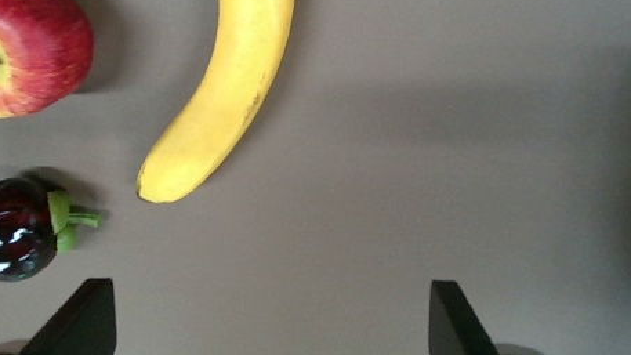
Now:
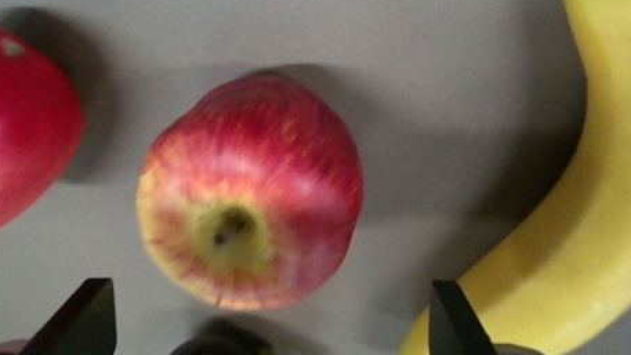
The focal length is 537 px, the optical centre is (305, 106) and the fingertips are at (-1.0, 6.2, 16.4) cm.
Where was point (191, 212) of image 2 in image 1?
out of view
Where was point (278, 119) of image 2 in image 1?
out of view
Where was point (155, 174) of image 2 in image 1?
out of view
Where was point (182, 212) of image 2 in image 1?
out of view
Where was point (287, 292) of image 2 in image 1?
[24, 100]
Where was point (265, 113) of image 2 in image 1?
out of view
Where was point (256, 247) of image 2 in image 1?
[3, 71]
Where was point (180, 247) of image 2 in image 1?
out of view
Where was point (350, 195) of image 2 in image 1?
[58, 36]
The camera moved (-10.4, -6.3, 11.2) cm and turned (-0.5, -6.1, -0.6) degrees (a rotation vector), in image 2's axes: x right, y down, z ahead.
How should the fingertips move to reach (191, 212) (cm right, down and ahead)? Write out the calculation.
Same point in image 1: out of view, so can't triangulate
Depth by eye: about 15.7 cm
Right of the camera = (x - centre x) * depth / focal length = (191 - 305) * 15.7 / 537 = -3.3 cm
Down from the camera = (y - centre y) * depth / focal length = (212 - 106) * 15.7 / 537 = 3.1 cm
From the fingertips = (right, down, depth) - fingertips = (-3.3, 3.1, 15.7) - (-1.0, 6.2, 16.4) = (-2.3, -3.1, -0.7) cm
Between the fingers? no
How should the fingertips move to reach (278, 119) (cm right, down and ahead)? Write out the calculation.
Same point in image 1: out of view, so can't triangulate
Depth by eye: about 15.7 cm
Right of the camera = (x - centre x) * depth / focal length = (278 - 305) * 15.7 / 537 = -0.8 cm
Down from the camera = (y - centre y) * depth / focal length = (119 - 106) * 15.7 / 537 = 0.4 cm
From the fingertips = (right, down, depth) - fingertips = (-0.8, 0.4, 15.7) - (-1.0, 6.2, 16.4) = (0.2, -5.8, -0.7) cm
Between the fingers? no
